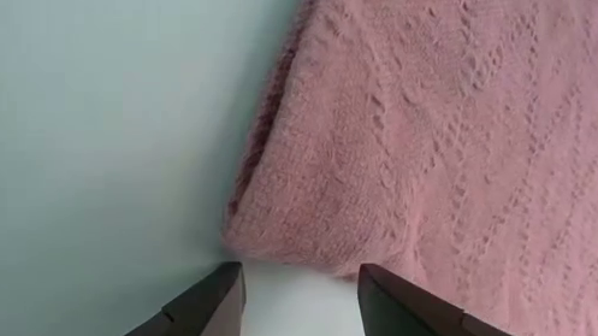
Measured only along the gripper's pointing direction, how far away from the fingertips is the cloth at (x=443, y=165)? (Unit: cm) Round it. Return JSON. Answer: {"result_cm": 4}
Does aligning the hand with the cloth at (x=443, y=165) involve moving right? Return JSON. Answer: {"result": true}
